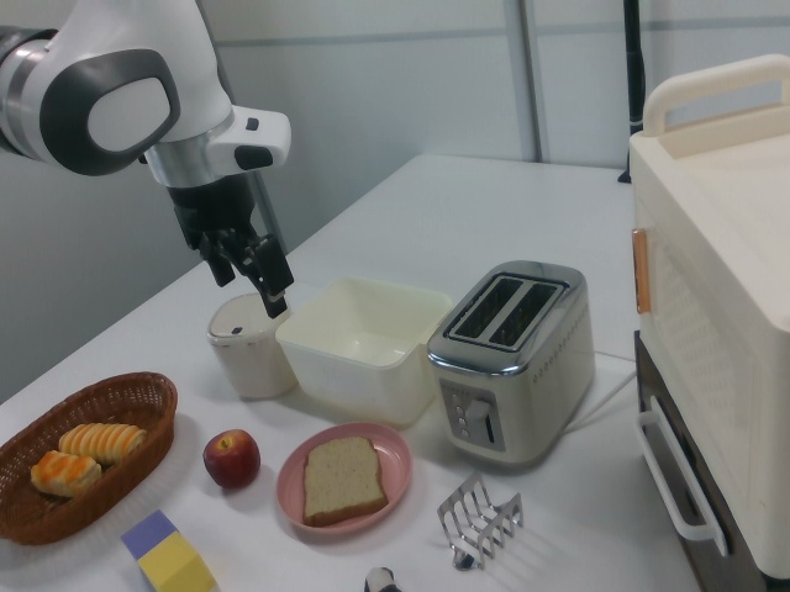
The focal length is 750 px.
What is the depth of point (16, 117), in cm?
55.9
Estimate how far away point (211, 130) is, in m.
0.65
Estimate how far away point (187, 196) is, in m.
0.69
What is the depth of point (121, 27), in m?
0.56
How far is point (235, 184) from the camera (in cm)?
69.7
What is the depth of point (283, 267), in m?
0.73
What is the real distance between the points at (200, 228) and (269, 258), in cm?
7.0
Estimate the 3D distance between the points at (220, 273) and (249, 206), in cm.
13.2
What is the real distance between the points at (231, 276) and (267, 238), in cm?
14.6
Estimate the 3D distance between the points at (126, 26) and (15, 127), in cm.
11.4
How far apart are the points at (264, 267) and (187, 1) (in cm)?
24.2
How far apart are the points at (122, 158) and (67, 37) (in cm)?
9.5
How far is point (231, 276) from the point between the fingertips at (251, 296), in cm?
4.4
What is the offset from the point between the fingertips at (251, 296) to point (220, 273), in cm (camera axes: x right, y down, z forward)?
-3.7, -2.6, 1.3
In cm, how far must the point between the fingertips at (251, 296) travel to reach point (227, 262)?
5.0
